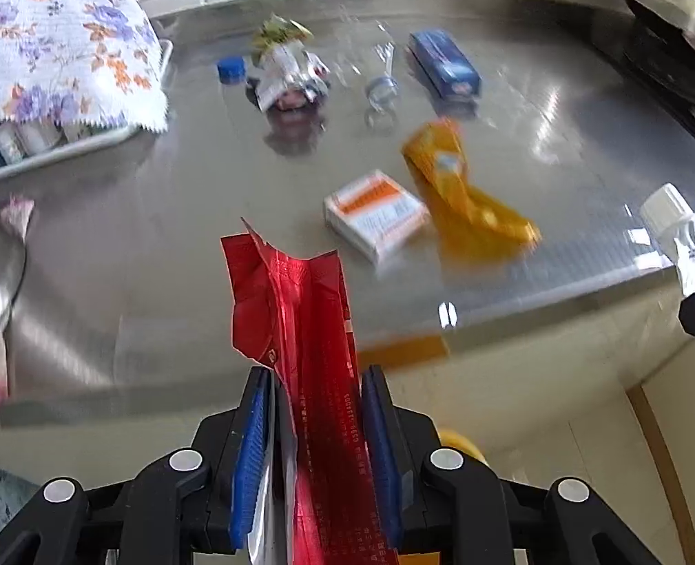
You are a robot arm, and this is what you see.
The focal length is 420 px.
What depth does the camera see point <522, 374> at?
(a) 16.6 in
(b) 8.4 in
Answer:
(a)
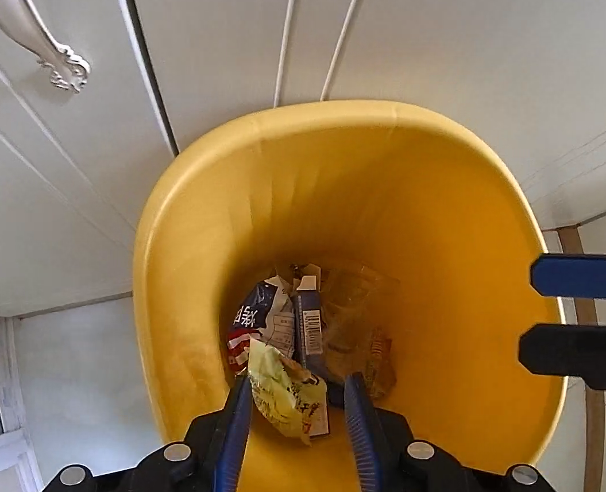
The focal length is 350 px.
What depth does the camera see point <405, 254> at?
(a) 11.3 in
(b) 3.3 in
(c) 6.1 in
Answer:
(a)
